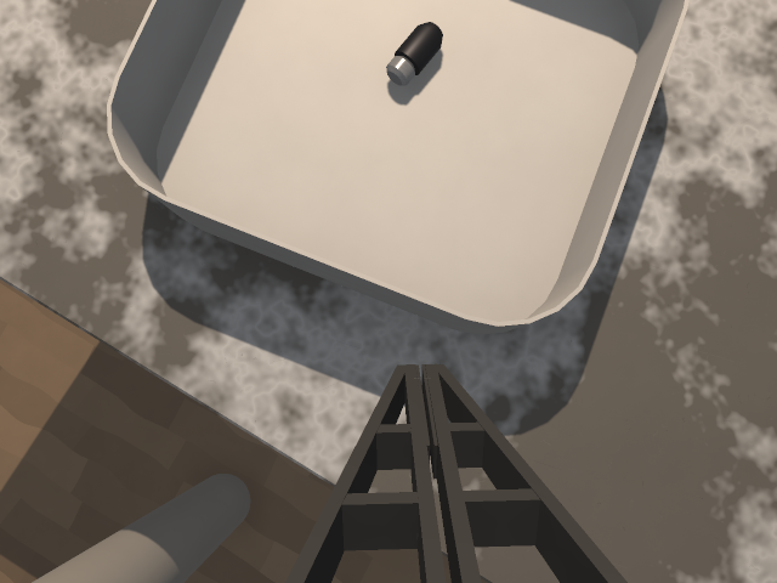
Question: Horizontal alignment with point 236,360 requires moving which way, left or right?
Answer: left

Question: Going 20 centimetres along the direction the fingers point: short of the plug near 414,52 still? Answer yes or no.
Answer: yes

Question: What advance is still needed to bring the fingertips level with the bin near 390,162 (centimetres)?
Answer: 31.1

